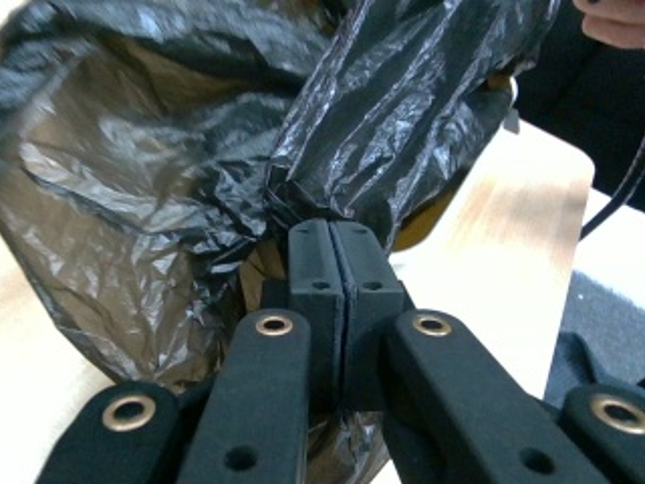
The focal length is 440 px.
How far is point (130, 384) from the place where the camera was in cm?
6.1

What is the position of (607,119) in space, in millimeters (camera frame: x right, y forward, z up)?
(711, 1152, 306)

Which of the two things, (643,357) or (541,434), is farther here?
(643,357)

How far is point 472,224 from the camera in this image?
0.359 m

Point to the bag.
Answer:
(162, 182)

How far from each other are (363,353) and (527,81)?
1301 millimetres

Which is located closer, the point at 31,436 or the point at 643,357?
the point at 31,436

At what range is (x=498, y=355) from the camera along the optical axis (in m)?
0.285

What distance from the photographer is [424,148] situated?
146 millimetres

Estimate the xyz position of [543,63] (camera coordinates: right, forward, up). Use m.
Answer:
(0.551, 1.140, 0.448)

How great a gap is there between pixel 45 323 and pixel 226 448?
0.726 feet

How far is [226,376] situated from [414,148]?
0.350 ft

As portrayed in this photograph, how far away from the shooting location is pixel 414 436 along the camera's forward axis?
7.0 centimetres

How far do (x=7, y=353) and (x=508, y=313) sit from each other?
304mm

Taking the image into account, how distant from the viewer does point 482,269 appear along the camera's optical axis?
0.331 meters

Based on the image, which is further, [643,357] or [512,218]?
[643,357]

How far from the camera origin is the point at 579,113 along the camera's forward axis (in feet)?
3.857

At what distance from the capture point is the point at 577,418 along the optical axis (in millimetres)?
59
